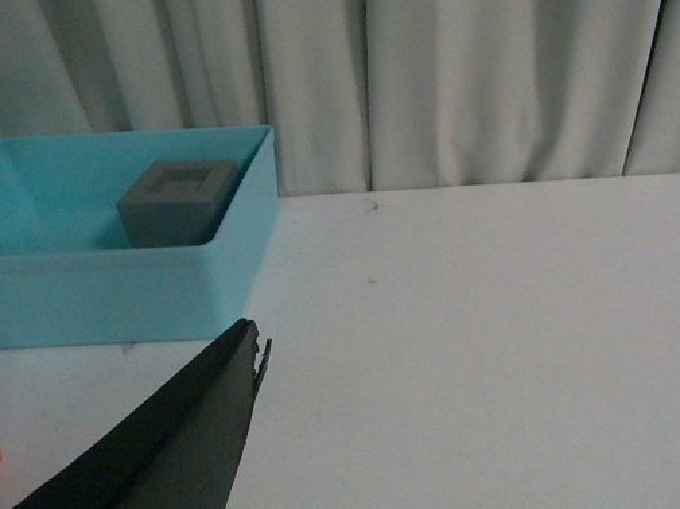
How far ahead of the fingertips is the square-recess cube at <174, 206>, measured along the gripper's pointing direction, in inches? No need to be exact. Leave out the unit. 14
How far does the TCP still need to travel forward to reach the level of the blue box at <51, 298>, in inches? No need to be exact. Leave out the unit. 10
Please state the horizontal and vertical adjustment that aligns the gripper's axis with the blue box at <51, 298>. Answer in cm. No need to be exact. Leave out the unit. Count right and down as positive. (-29, 20)
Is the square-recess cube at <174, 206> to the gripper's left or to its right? left
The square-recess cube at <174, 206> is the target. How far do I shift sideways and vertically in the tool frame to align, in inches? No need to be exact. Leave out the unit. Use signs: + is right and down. (-9, 7)
